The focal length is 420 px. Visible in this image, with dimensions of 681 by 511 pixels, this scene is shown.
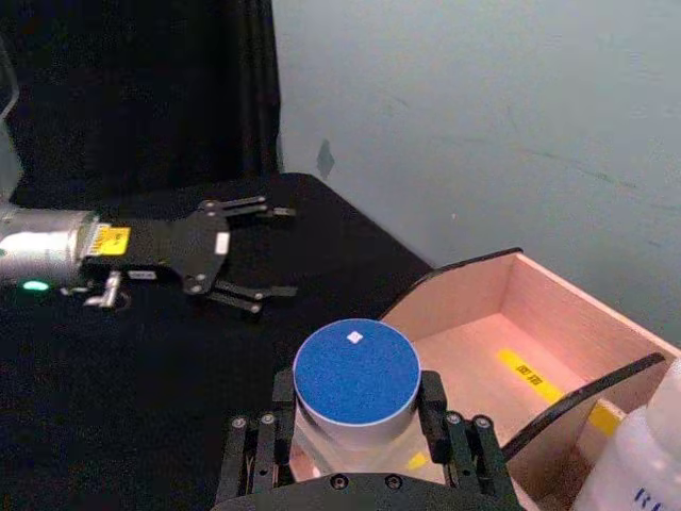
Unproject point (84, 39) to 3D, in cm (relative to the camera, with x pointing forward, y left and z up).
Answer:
(68.5, 41.8, 35.7)

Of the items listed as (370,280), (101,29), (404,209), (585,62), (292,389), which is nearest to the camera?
(292,389)

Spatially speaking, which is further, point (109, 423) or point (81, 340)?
point (81, 340)

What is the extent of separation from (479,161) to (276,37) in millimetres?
582

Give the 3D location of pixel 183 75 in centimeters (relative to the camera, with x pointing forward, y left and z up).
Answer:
(78.8, 29.2, 34.2)

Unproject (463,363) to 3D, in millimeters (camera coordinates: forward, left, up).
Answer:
(281, -84, -72)

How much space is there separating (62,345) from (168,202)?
355 millimetres

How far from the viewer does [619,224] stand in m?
0.322

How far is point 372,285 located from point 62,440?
330mm

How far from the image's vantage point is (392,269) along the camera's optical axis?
1.751ft

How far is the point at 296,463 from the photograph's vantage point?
29.8 cm

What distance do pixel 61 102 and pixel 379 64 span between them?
1.781 ft

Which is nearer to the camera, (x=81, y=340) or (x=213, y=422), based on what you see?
(x=213, y=422)

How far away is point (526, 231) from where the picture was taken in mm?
403

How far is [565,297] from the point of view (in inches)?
10.59

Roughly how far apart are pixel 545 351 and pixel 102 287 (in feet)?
1.069

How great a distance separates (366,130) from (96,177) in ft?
1.684

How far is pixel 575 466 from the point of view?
22.4 centimetres

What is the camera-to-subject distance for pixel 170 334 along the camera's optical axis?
42.0cm

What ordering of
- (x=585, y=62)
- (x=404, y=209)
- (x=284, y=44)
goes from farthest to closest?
1. (x=284, y=44)
2. (x=404, y=209)
3. (x=585, y=62)

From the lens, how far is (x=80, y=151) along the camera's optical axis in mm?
740

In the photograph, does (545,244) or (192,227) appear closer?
(192,227)

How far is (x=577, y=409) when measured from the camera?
0.646ft
